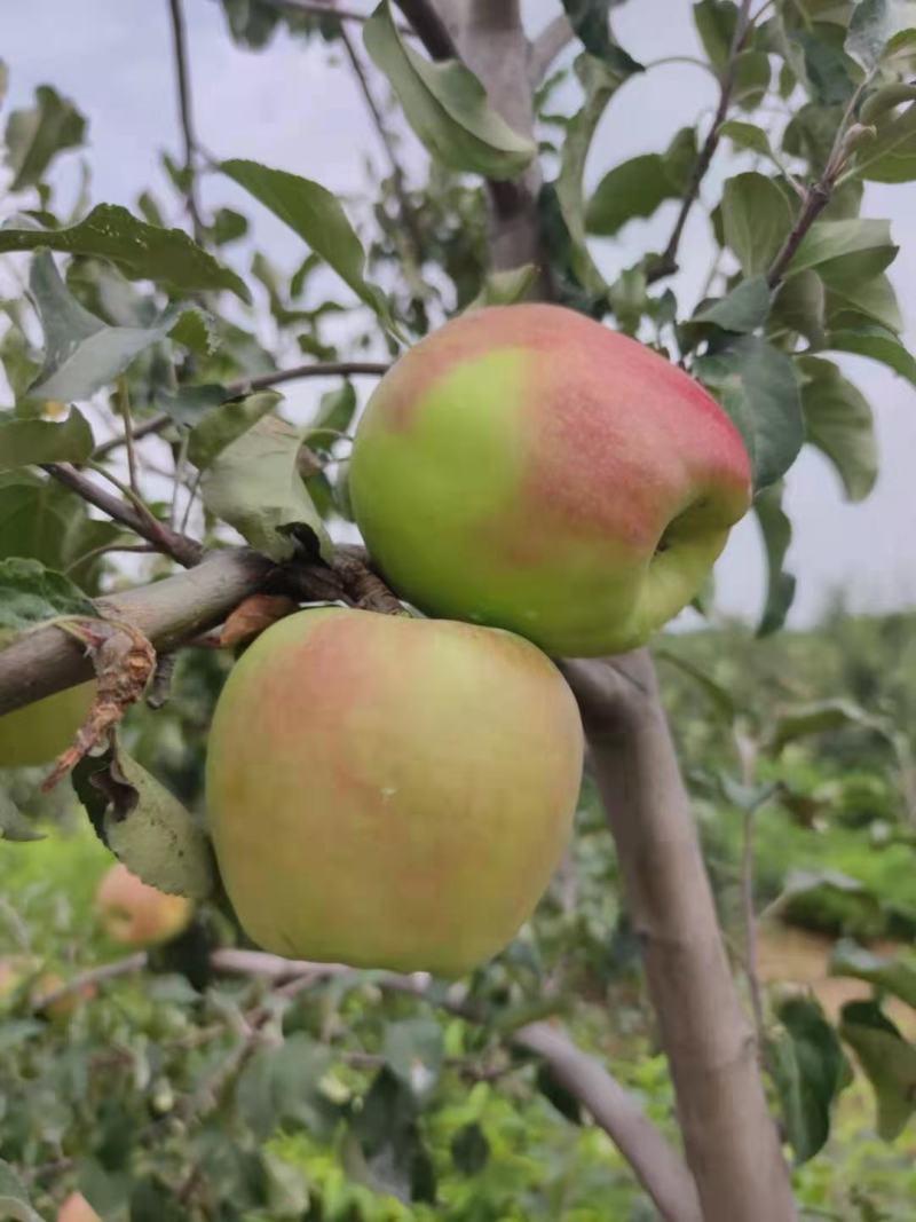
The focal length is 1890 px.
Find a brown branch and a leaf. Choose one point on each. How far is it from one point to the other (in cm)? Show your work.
Brown branch: pixel (259, 385), depth ~ 46.0 cm
Leaf: pixel (575, 160), depth ~ 42.7 cm
Offset in the image plane ~ 8.8 cm
Depth offset = 46.0 - 42.7 = 3.3 cm
Straight-line distance = sqrt(offset in the image plane**2 + depth offset**2) = sqrt(8.8**2 + 3.3**2) = 9.4 cm
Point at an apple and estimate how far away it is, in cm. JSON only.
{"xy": [547, 480], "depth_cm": 33.9}
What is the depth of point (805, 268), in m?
0.406
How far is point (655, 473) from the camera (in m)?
0.343
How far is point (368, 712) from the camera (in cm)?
33.0
